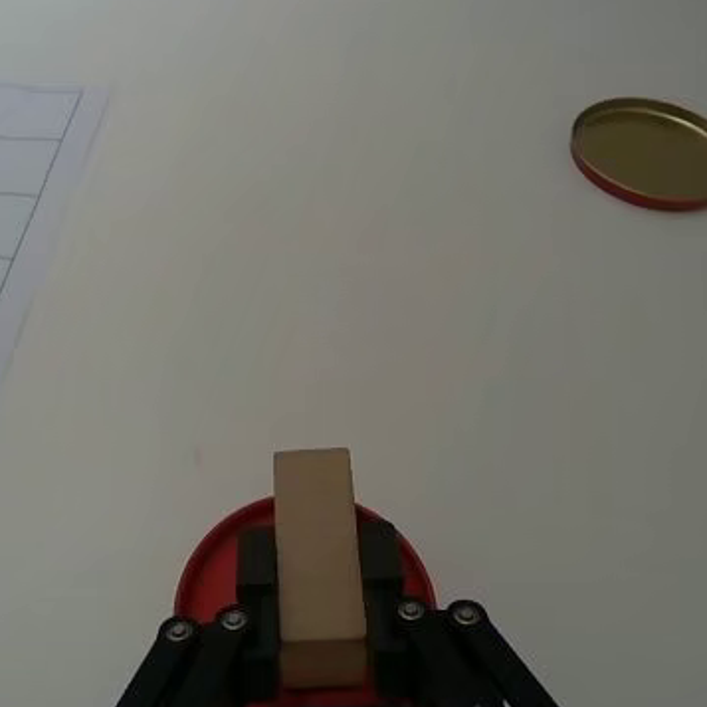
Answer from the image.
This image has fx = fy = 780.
**Question:** How far should the jaws open to grab the stamp in inches?
**Answer:** 0.7 inches

**Question:** The stamp is how far from the camera?
A) 13.5 inches B) 6.6 inches
**Answer:** B)

**Question:** How far is the tabletop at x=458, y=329 from the gold lid at x=656, y=151?
A) 7.1 inches B) 2.3 inches C) 4.9 inches D) 3.4 inches
**Answer:** C)

**Question:** What is the longest dimension of the stamp?
A) 0.9 inches B) 0.2 inches C) 0.4 inches D) 1.9 inches
**Answer:** D)

**Question:** What is the depth value of the tabletop?
A) 4.4 inches B) 10.1 inches C) 6.7 inches D) 2.9 inches
**Answer:** B)

**Question:** How far off is the red dish from whoever took this picture?
A) 7.7 inches B) 37.1 inches C) 16.9 inches D) 81.5 inches
**Answer:** A)

